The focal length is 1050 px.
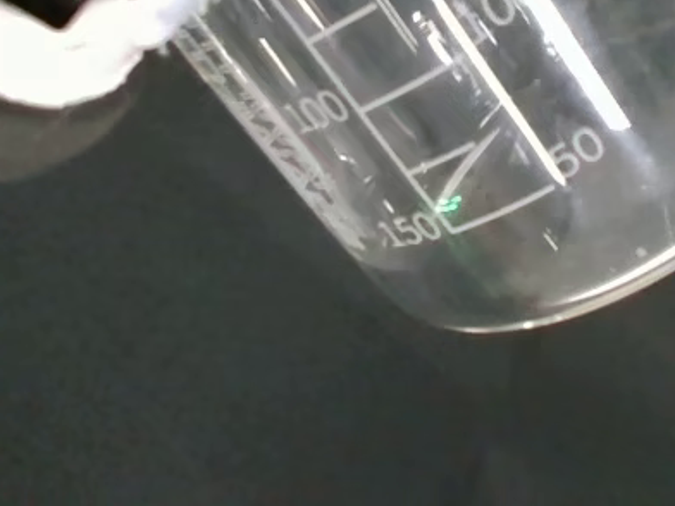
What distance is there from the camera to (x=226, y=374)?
279 mm

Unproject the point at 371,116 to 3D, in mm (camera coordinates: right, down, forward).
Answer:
(5, -21, 162)

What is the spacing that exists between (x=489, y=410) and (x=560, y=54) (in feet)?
0.655

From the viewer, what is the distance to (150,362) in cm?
26.5

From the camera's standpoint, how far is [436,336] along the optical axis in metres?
0.322

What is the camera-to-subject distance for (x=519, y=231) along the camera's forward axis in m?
0.166

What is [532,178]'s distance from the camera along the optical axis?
0.162m

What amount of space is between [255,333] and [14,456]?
0.070m

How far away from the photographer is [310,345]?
295 mm

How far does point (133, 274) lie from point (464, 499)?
0.439 feet

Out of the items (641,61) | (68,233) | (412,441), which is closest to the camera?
(641,61)

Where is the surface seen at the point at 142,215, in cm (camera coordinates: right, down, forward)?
(-4.9, -0.9, 26.3)

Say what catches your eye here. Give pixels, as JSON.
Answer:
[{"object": "held beaker", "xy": [505, 88]}]

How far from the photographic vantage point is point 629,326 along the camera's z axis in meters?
0.377

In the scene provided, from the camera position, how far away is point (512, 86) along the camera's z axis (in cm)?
15.6

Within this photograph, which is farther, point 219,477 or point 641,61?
point 219,477

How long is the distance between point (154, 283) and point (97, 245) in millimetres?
18
